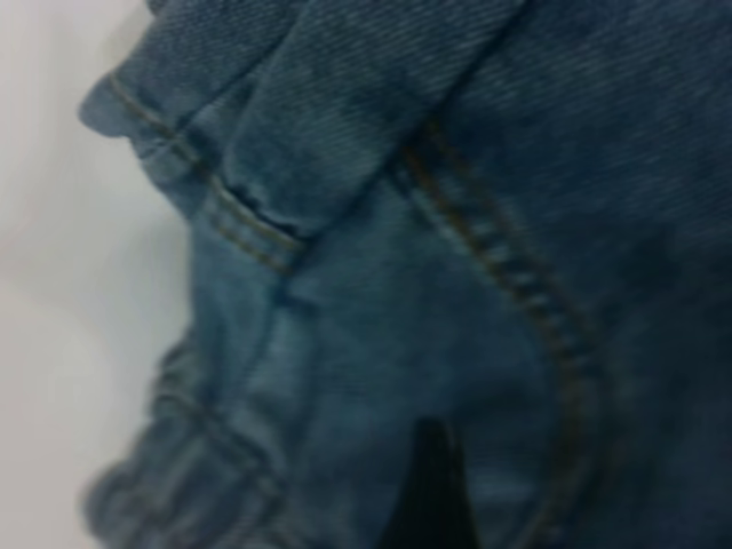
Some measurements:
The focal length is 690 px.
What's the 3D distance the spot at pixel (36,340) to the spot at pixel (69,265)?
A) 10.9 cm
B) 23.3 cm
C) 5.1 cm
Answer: C)
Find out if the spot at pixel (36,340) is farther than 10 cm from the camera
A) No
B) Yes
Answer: B)
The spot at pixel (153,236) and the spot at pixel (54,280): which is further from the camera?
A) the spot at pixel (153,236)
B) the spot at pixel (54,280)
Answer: B)
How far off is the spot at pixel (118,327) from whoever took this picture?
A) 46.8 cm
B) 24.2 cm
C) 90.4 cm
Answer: B)
